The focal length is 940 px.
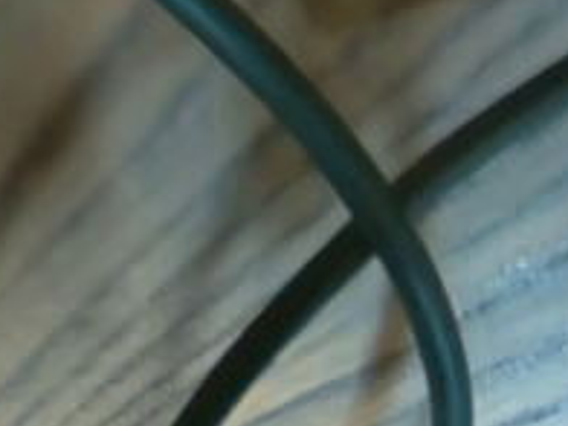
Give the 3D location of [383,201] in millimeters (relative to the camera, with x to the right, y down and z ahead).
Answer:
(10, -1, 106)

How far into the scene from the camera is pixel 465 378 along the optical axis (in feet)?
0.396

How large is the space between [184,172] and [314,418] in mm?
41

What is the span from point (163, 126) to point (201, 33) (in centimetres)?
1.3

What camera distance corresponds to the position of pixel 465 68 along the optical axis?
0.326 feet

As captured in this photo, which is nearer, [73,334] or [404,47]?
[404,47]

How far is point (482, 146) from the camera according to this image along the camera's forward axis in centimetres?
10.4

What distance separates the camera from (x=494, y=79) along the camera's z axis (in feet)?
0.327

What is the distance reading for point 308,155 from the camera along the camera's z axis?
0.106 meters

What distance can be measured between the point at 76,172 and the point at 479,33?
0.045 meters

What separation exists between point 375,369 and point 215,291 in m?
0.022

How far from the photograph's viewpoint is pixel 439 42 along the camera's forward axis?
0.098 m

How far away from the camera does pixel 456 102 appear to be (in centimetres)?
10.1

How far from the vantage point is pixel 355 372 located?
12.3 centimetres

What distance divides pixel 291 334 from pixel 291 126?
3.1cm

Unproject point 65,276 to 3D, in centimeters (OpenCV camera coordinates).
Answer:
(-2.8, 0.8, 11.8)

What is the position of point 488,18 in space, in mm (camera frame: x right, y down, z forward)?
(18, -18, 96)

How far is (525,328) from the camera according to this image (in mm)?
117

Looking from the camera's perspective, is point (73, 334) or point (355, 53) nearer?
point (355, 53)

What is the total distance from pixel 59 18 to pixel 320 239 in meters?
0.039

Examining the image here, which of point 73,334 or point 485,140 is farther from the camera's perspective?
point 73,334
